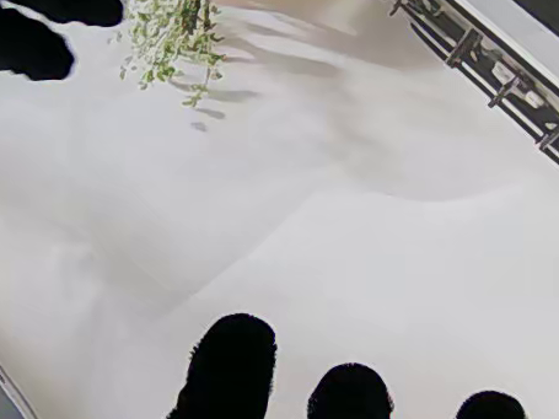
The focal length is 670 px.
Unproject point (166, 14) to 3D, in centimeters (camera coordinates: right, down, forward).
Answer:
(-11.4, -19.7, 66.6)

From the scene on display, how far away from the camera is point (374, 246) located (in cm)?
53.5

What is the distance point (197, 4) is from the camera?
0.66 metres

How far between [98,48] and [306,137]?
0.26m

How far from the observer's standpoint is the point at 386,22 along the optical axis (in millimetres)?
580

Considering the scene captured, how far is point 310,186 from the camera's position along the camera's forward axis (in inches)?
22.38

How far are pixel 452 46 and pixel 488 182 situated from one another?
12.1cm

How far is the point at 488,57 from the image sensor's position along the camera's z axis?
54.0 cm

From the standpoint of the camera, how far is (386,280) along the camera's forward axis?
1.720ft

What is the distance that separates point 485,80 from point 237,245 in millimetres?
243

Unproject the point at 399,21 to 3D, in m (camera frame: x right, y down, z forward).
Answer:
(0.103, -0.162, 0.577)

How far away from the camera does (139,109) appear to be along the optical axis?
0.65 m

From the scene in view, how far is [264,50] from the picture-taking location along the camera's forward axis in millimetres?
618

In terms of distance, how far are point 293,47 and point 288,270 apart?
205 millimetres

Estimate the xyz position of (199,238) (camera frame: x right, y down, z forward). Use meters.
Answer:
(-0.070, 0.025, 0.591)

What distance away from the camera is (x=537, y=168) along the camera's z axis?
505mm

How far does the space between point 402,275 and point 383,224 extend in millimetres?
44

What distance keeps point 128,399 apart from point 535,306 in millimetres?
337
